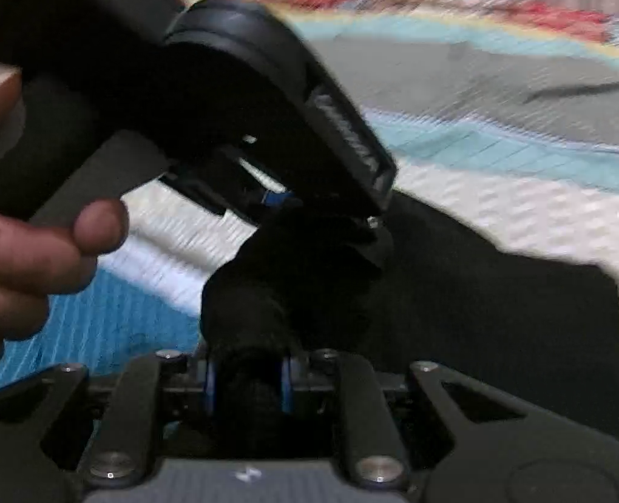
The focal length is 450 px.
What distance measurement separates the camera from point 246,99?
0.13 m

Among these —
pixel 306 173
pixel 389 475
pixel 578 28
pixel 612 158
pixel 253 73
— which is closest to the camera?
pixel 389 475

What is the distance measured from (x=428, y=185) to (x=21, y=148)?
397mm

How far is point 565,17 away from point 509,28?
165 millimetres

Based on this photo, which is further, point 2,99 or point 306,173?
point 306,173

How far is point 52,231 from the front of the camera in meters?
0.12

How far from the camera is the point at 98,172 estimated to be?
0.14 m

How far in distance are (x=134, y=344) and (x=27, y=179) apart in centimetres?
18.9

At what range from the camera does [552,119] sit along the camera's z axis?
0.51 metres

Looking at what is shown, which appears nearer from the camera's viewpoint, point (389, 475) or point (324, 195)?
point (389, 475)

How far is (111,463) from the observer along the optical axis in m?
0.06

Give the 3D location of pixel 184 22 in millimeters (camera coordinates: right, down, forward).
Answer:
(-35, -66, 115)

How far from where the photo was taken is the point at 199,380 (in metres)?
0.10

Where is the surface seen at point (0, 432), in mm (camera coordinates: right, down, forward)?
(-46, 29, 54)

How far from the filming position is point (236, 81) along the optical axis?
0.408 ft

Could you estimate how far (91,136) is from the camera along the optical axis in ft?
0.43

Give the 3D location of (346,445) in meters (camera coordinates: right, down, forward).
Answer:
(0.006, 0.029, 0.065)

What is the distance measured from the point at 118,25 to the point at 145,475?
111 mm

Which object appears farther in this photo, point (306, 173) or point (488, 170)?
point (488, 170)

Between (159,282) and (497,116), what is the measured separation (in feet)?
1.48

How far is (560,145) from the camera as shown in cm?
48.4

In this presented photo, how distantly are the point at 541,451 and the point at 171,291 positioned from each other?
305mm

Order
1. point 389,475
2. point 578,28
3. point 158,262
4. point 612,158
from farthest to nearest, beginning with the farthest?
point 578,28 → point 612,158 → point 158,262 → point 389,475
